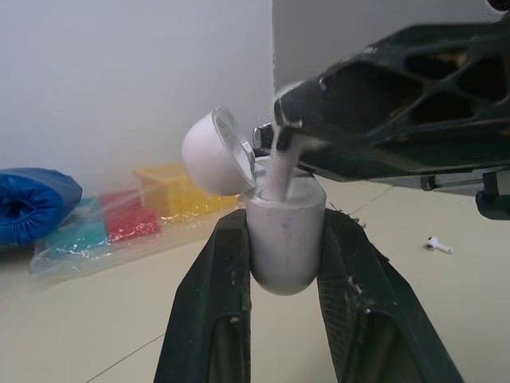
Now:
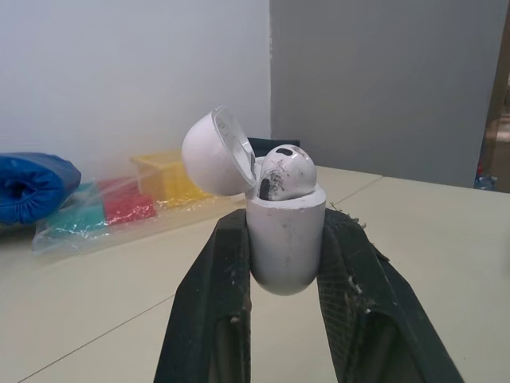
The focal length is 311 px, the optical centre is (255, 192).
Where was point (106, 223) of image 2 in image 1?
[108, 242]
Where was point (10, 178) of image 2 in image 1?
[8, 196]
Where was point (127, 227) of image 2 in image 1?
[130, 246]
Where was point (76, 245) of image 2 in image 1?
[77, 266]
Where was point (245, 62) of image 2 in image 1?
[248, 73]
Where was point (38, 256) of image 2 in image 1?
[36, 279]
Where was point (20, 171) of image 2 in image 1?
[18, 189]
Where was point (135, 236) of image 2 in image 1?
[138, 255]
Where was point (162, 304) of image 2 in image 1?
hidden
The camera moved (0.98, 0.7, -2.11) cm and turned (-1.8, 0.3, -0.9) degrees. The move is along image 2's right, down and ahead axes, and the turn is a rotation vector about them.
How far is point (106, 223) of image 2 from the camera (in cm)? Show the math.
Same point in image 1: (108, 242)
Lens distortion: small
Corrected for the turn = (108, 242) rotated by (1.8, -0.3, 0.9) degrees = (106, 230)
Parallax in y = 230 - 223 = 7 px, too small to triangulate
Depth by eye ≈ 44.4 cm
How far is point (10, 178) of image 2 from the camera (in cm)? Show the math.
Same point in image 1: (8, 196)
Lens distortion: small
Corrected for the turn = (8, 196) rotated by (1.8, -0.3, 0.9) degrees = (5, 182)
Parallax in x = 5 - 10 = -5 px, too small to triangulate
Depth by eye ≈ 40.5 cm
